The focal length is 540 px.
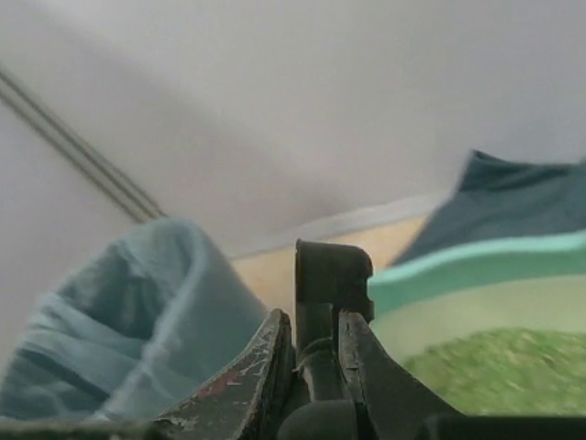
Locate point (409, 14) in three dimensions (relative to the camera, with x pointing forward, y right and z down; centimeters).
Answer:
(58.2, 12.6, -22.0)

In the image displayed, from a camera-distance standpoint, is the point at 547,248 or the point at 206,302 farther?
the point at 206,302

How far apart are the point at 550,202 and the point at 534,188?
0.149ft

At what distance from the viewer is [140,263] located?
55.9 cm

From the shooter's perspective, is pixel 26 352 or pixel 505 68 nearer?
pixel 26 352

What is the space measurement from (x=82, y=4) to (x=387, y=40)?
1.254 ft

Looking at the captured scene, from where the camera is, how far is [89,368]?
54.5 centimetres

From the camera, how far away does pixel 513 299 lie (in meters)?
0.47

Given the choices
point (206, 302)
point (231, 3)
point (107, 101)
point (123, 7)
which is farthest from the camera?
point (107, 101)

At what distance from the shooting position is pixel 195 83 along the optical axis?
741 mm

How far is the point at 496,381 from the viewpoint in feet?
1.60

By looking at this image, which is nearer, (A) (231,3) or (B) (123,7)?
(A) (231,3)

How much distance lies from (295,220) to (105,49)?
0.37 metres

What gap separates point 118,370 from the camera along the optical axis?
558 mm

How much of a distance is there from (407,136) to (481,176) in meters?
0.11

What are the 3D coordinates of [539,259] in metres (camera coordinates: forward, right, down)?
(0.402, 0.190, 0.030)

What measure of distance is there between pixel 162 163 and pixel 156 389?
0.56 m

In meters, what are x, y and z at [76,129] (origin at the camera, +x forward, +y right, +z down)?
(0.875, -0.334, -0.139)

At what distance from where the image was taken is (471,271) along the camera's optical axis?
0.45m

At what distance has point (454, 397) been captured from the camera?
50.1 centimetres

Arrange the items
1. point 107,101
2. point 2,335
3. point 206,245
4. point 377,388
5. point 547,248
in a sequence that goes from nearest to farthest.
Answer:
1. point 377,388
2. point 547,248
3. point 206,245
4. point 2,335
5. point 107,101

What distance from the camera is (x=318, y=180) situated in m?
0.81

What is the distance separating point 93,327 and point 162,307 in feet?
0.23
